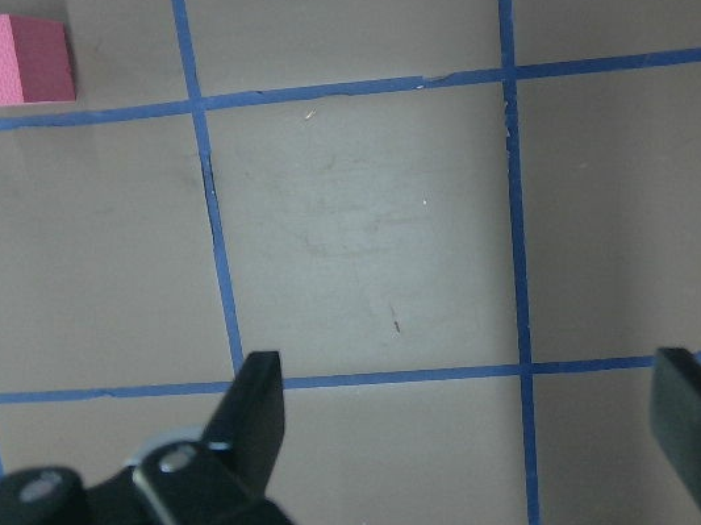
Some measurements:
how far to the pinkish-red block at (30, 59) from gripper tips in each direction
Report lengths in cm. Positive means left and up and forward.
(+29.6, +8.6, +29.2)
